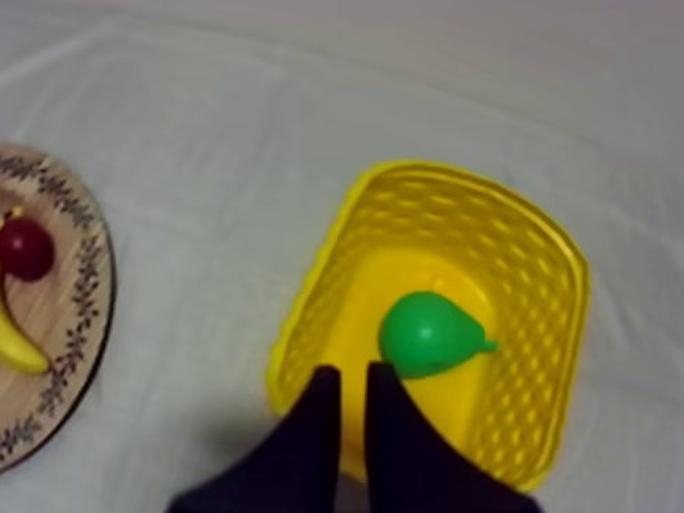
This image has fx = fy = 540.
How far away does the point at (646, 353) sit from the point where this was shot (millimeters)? 440 millimeters
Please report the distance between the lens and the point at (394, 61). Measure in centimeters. 52.8 centimeters
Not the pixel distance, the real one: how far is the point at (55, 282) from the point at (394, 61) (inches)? 15.2 inches
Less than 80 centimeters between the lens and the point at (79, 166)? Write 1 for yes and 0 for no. 1
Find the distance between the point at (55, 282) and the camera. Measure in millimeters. 381 millimeters
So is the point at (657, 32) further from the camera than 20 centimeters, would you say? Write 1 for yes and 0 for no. 1
